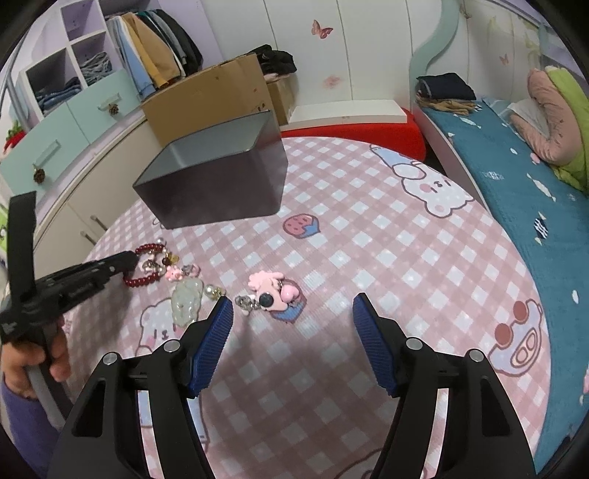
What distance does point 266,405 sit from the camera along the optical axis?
0.111 m

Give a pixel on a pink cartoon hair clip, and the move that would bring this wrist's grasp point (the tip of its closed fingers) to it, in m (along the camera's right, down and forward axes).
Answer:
[272,289], offset (-0.013, -0.007, 0.020)

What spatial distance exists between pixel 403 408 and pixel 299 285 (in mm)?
116

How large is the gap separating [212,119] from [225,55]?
77.4 cm

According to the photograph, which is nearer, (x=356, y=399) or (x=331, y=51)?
(x=356, y=399)

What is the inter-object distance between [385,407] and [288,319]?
0.084 metres

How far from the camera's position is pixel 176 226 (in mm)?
233

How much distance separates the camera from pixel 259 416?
107 mm

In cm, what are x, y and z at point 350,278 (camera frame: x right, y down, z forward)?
(4.1, 2.2, 15.1)

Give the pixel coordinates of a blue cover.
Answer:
(515, 192)

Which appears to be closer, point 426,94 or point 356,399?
point 356,399

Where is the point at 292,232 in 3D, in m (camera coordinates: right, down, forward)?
(0.002, -0.011, 0.188)

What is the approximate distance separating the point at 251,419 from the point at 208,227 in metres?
0.178

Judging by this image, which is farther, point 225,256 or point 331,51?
point 331,51

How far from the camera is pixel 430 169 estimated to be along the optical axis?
19.6 cm

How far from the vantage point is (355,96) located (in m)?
1.167

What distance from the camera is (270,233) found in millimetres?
194

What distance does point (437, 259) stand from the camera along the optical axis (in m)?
0.140

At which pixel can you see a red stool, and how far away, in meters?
(353, 135), 1.045 meters

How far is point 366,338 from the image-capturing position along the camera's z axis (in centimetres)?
9.7

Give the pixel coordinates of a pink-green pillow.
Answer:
[556,122]
